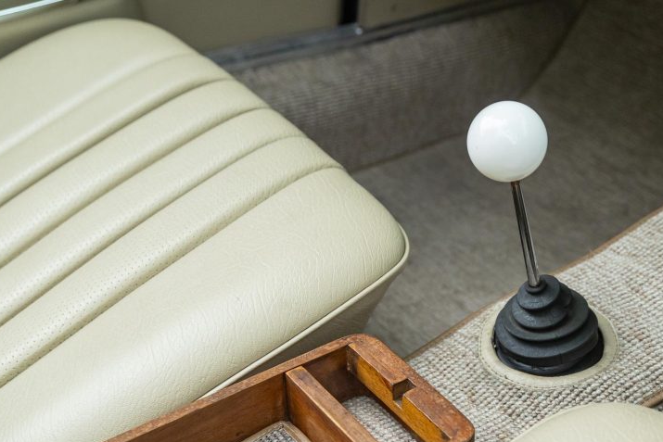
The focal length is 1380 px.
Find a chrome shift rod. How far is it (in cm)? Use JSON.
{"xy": [525, 234], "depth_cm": 90.4}
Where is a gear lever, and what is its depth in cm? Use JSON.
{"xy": [542, 299], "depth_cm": 94.0}
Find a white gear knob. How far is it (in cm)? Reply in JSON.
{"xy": [507, 142], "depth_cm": 81.8}
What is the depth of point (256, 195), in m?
0.970
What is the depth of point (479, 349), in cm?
98.2
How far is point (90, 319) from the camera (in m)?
0.921
